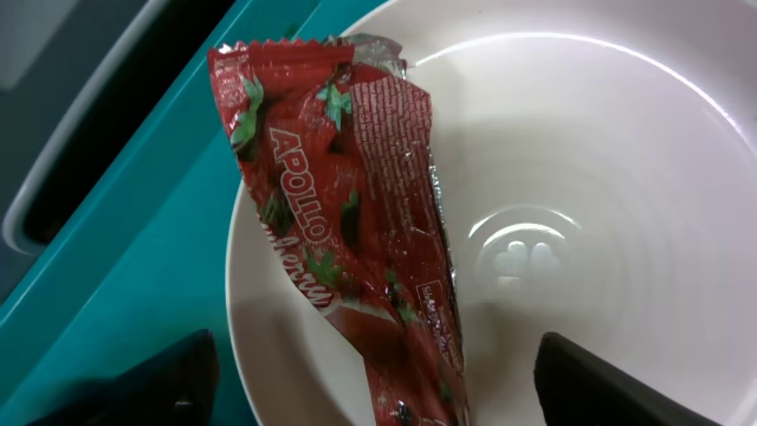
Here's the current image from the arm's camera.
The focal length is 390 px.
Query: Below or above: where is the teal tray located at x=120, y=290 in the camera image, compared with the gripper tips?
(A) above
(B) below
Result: A
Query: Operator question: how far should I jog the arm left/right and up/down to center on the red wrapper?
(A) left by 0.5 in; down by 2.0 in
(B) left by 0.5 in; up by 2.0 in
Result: B
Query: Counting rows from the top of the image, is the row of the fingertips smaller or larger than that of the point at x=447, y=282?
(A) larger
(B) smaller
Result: A
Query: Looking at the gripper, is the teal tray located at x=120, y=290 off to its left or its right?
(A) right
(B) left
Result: B
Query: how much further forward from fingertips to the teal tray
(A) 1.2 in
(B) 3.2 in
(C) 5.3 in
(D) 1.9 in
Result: D
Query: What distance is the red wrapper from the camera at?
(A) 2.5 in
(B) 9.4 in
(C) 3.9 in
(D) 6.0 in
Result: C
